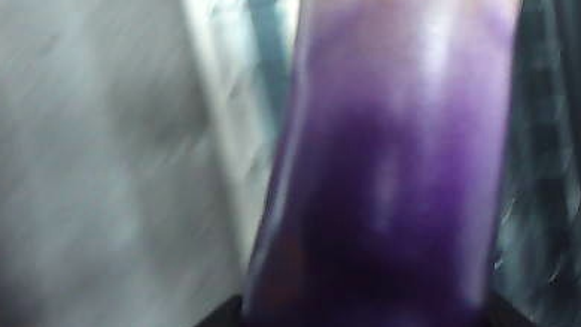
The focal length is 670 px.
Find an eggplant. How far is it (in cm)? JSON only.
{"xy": [383, 247], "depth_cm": 9.3}
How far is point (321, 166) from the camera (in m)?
0.096
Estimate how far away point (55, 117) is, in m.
0.238
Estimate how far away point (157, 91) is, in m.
0.263
